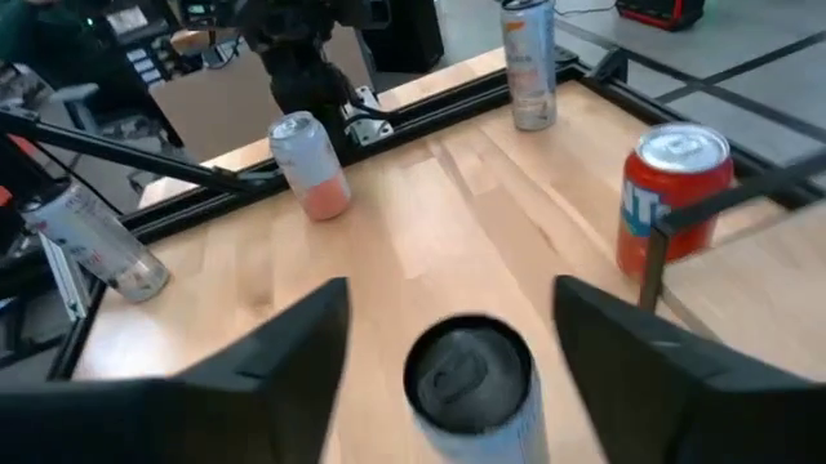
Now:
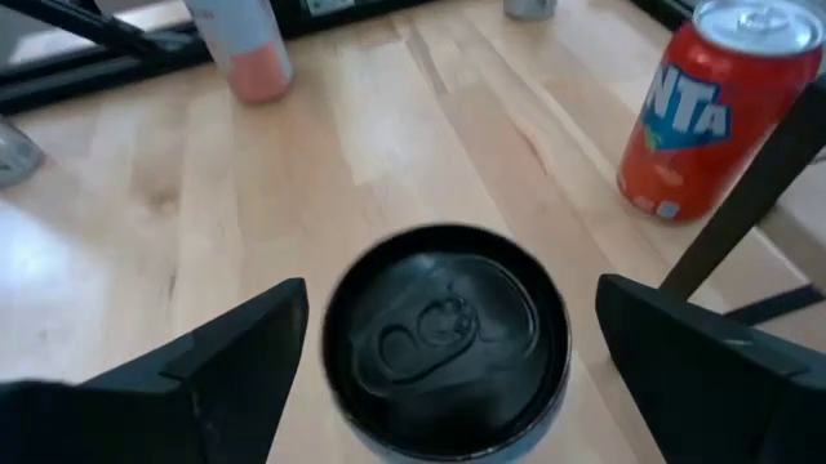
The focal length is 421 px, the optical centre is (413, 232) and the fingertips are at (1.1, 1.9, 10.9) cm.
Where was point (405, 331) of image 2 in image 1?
[447, 375]
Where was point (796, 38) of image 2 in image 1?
[710, 155]
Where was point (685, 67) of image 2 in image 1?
[636, 181]
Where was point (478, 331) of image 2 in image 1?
[487, 371]
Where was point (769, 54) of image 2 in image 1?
[691, 170]
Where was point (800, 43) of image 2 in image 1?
[713, 159]
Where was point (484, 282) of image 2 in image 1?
[491, 347]
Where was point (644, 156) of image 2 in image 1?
[627, 240]
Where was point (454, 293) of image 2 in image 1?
[473, 353]
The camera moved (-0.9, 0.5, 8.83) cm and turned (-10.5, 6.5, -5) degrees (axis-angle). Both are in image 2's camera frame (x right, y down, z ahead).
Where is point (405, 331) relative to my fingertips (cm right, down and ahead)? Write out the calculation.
In image 1: (447, 375)
Lens distortion: small
With the camera's turn undone = (447, 375) rotated by (10.5, -6.5, 5) degrees = (390, 293)
Shift in y = 293 - 331 = -38 px
Pixels from centre = 293 - 232 = 61 px
Depth = (focal length × move down - pixels from centre × move ahead) / shift = (421 × 0.5 - 61 × 8.83) / (-38) = (210.5 - 538.63) / (-38) = -328.13 / (-38) = 8.6 cm
Right of the camera = (x - centre x) × depth / focal length = (405 - 413) × 8.6 / 421 = -0.2 cm
Down from the camera = (y - centre y) × depth / focal length = (331 - 232) × 8.6 / 421 = 2.0 cm
From the fingertips = (right, down, depth) - fingertips = (-0.2, 2.0, 8.6) - (1.1, 1.9, 10.9) = (-1.3, 0.1, -2.3) cm
Between the fingers? yes
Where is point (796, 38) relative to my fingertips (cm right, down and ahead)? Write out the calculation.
In image 1: (710, 155)
Lens distortion: small
With the camera's turn undone = (710, 155) rotated by (10.5, -6.5, 5) degrees = (663, 104)
Shift in x = 663 - 796 = -133 px
Pixels from centre = 663 - 413 = 250 px
Depth = (focal length × move right - pixels from centre × move ahead) / shift = (421 × (-0.9) - 250 × 8.83) / (-133) = (-378.9 - 2207.5) / (-133) = -2586.4 / (-133) = 19.4 cm
Right of the camera ≈ 17.8 cm
Down from the camera ≈ -9.1 cm
From the fingertips = (right, down, depth) - fingertips = (17.8, -9.1, 19.4) - (1.1, 1.9, 10.9) = (16.7, -11.0, 8.5) cm
Between the fingers? no
